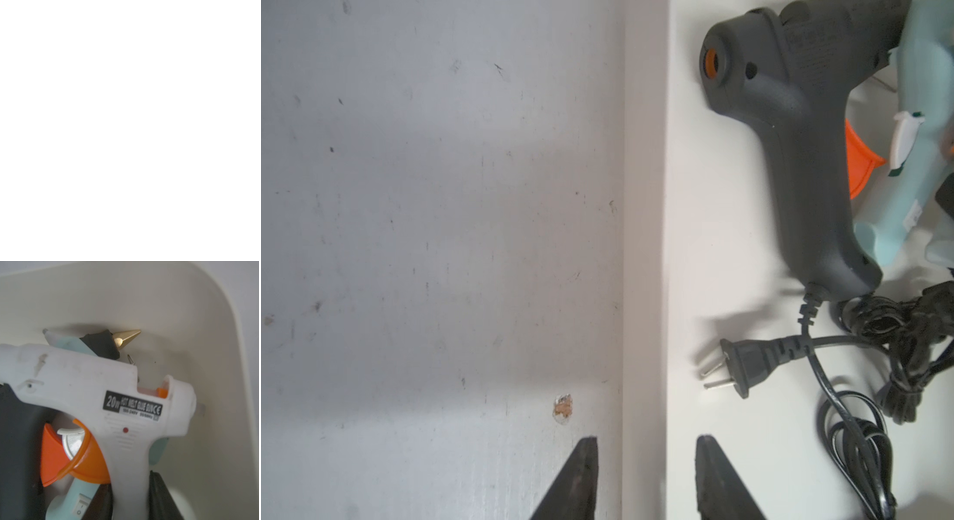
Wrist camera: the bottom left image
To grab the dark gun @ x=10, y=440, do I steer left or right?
Left
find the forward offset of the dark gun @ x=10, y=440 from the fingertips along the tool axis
2 centimeters
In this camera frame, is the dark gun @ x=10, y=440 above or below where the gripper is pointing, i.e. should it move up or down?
Up
